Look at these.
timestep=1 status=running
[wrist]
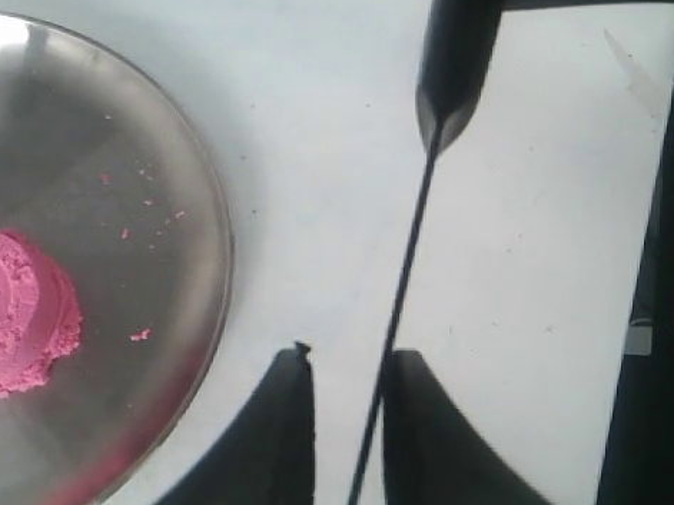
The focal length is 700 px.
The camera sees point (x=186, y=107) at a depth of 15.1 inches.
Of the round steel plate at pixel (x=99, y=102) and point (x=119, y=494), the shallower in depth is point (x=119, y=494).
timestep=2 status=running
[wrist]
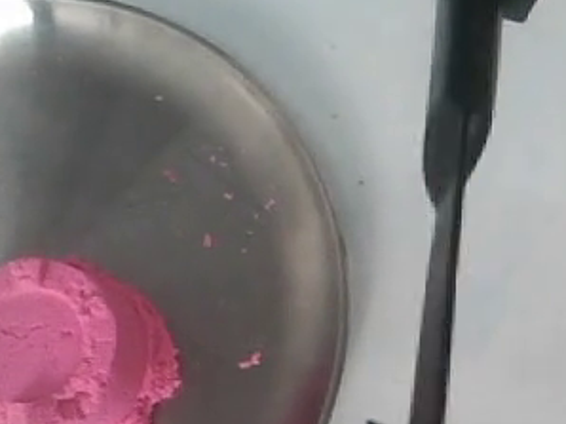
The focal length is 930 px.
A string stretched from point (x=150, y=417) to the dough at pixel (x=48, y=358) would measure 1.8 inches.
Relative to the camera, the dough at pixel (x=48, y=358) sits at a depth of 13.1 inches.
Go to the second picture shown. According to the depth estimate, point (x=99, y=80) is 15.9 inches from the camera.
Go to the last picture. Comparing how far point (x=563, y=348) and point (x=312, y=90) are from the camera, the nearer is point (x=563, y=348).
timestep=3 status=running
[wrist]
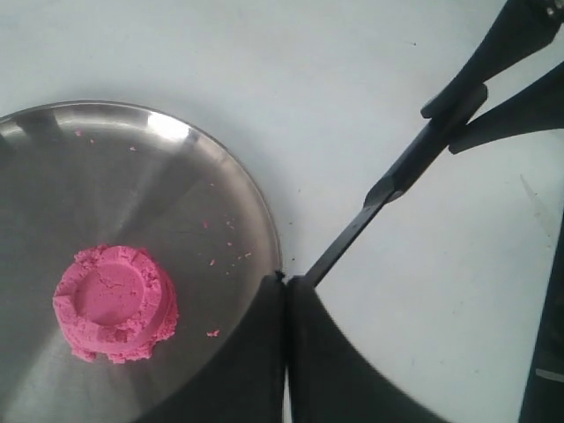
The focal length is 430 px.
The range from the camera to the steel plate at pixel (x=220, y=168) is 14.1 inches.
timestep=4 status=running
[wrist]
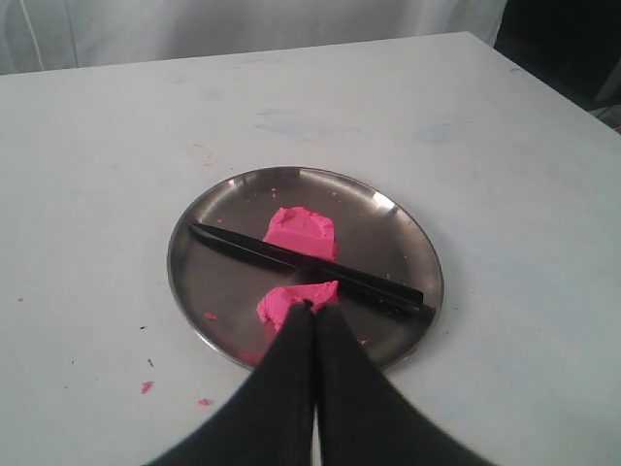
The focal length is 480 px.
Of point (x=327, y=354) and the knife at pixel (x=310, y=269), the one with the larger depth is the knife at pixel (x=310, y=269).
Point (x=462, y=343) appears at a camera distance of 16.9 inches.
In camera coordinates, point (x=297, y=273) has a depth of 17.9 inches.
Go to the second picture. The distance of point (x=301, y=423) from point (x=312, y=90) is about 5.6 inches.
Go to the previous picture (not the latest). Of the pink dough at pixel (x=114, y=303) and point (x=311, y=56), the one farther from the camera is point (x=311, y=56).
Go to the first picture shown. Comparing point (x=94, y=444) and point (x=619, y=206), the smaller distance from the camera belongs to point (x=94, y=444).
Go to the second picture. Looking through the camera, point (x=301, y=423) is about 13.4 inches away.
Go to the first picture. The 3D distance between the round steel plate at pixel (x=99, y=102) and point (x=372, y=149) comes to 5.8 inches.
